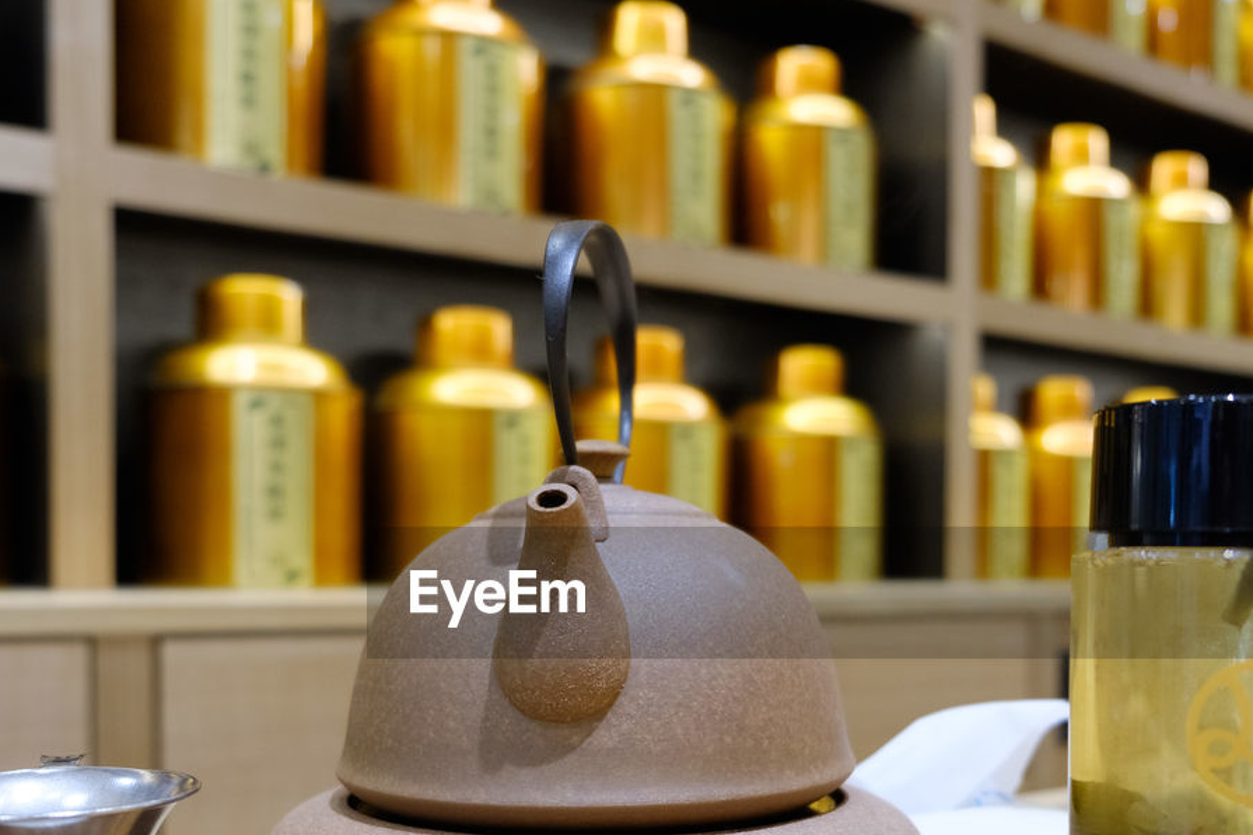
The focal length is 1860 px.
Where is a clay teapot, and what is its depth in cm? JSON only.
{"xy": [591, 754], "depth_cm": 56.1}
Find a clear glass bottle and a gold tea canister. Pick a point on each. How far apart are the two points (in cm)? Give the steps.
Clear glass bottle: at (1210, 762), depth ≈ 46.9 cm
Gold tea canister: at (252, 449), depth ≈ 126.6 cm
Difference in the image plane ≈ 42.8 cm
Depth difference = 126.6 - 46.9 = 79.7 cm
Straight-line distance = sqrt(difference in the image plane^2 + depth difference^2) = sqrt(42.8^2 + 79.7^2) = 90.5 cm
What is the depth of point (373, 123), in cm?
140.0
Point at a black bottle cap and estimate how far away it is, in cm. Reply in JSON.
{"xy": [1213, 471], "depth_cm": 46.6}
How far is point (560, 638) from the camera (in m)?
0.556
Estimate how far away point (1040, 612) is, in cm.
172.7
